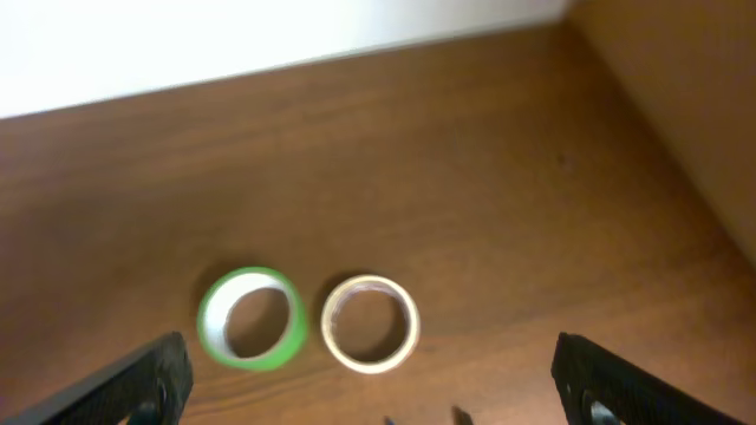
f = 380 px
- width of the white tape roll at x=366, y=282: 95 mm.
